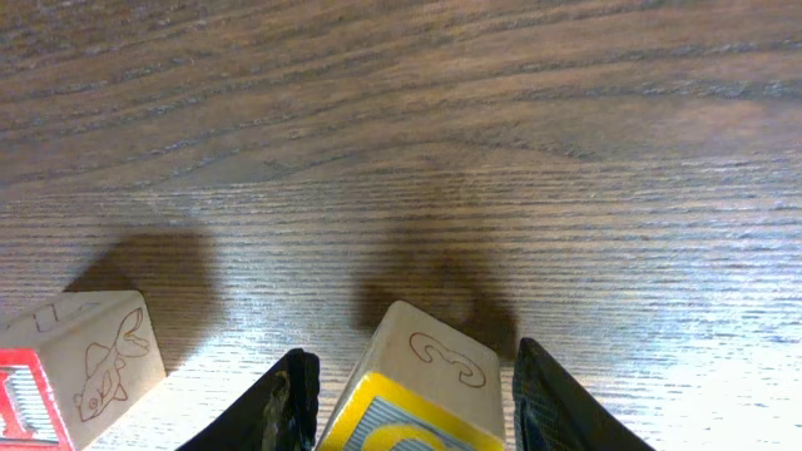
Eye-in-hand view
teleop check: sideways distance from claw to the block at column 82, row 365 (cm)?
left 7.6

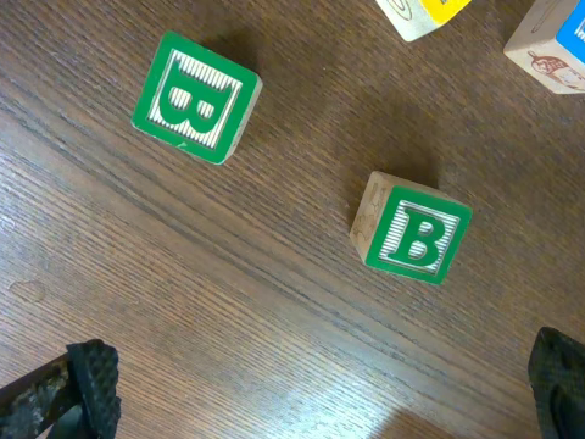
teleop check: sideways distance from claw to the block at column 201, row 90 (cm)?
left 3.2

